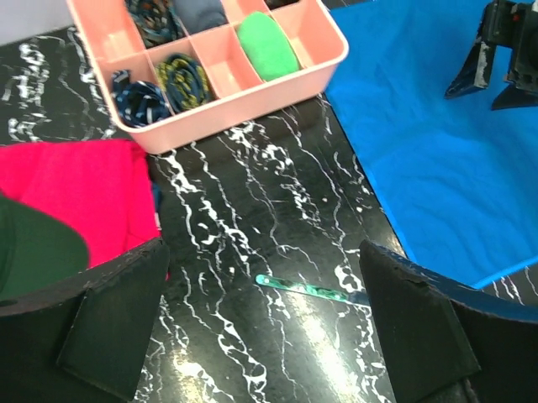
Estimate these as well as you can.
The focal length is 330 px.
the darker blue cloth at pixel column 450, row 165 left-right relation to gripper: right
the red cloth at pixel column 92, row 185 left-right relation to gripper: left
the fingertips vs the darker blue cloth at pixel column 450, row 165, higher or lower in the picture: lower
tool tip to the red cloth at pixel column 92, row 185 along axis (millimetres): 188
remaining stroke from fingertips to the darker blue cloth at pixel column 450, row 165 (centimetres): 27.2
